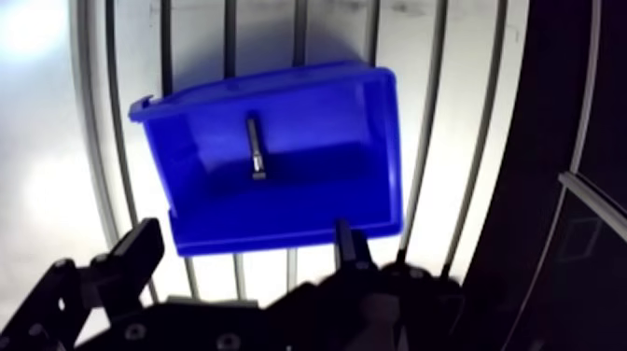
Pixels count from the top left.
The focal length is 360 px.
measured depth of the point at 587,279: 154.9cm
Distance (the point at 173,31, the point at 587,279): 224.9cm
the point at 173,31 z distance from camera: 23.1cm
